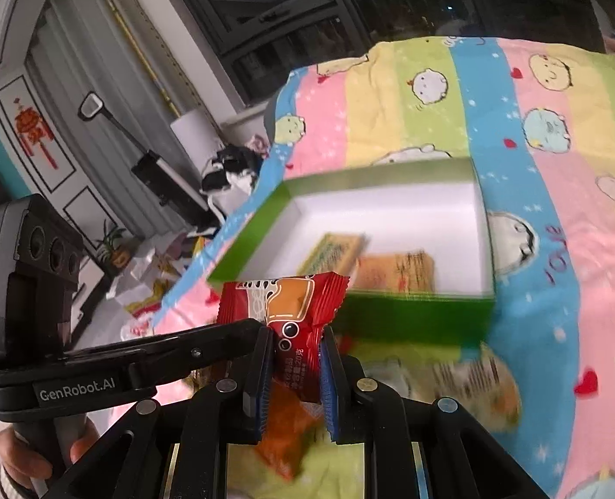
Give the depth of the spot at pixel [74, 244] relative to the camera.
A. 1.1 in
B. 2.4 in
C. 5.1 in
C.
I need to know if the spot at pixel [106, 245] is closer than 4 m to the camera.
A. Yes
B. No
A.
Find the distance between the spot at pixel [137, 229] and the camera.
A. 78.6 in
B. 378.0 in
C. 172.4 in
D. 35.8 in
A.
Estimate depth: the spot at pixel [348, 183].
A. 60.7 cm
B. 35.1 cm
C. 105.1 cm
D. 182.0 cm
B.
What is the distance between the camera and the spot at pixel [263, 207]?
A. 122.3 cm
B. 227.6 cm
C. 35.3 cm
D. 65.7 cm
C.
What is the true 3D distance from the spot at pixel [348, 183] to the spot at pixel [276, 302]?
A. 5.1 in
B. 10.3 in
B.
